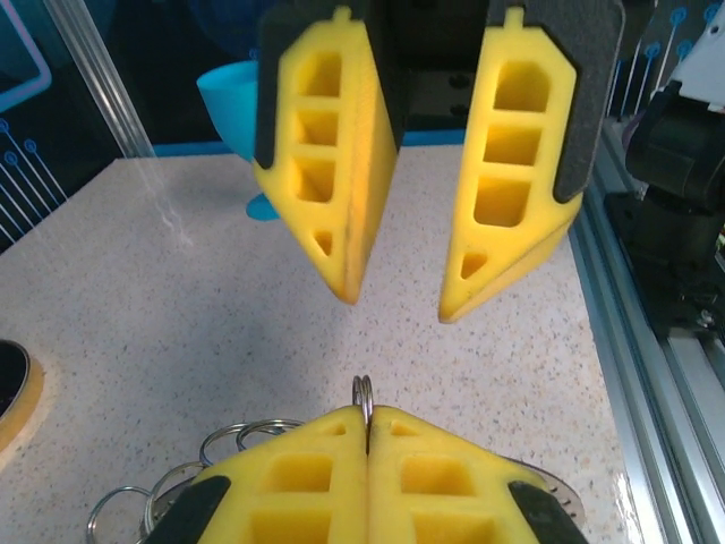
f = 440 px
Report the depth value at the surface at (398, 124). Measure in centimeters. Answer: Its depth is about 14.0 centimeters.
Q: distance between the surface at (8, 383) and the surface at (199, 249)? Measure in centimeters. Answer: approx 22.2 centimeters
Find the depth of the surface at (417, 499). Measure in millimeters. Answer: Approximately 59 millimeters.
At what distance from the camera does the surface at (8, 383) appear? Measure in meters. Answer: About 0.376 meters from the camera.
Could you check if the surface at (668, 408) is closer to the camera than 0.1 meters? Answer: no
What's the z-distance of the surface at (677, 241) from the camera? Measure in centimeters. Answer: 36.8 centimeters, roughly.
